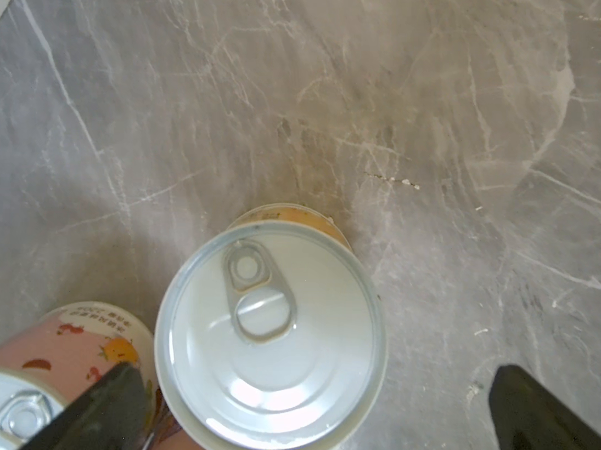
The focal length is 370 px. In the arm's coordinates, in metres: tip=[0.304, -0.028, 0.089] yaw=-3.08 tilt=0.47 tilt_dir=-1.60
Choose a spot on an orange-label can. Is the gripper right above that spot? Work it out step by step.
Orange-label can: pixel (268, 335)
Going straight down, the gripper lands at: (307, 341)
Gap right in the picture ≈ -0.013 m
Gap up in the picture ≈ 0.002 m
Picture right, in the arm's axes = (cos(yaw), sin(yaw)) = (cos(-3.08), sin(-3.08)) = (-0.998, -0.062)
Picture up, in the arm's axes = (-sin(yaw), cos(yaw)) = (0.062, -0.998)
Move = gap right × picture right + gap up × picture up = -0.013 × (-0.998, -0.062) + 0.002 × (0.062, -0.998) = (0.013, -0.001) m
Target = tip + move = (0.304, -0.028) + (0.013, -0.001) = (0.317, -0.029) m
Length of the move = √(0.013² + (-0.001)²) = 0.013 m
Lined up (within 0.02 m)? 0.013 < 0.02, so yes
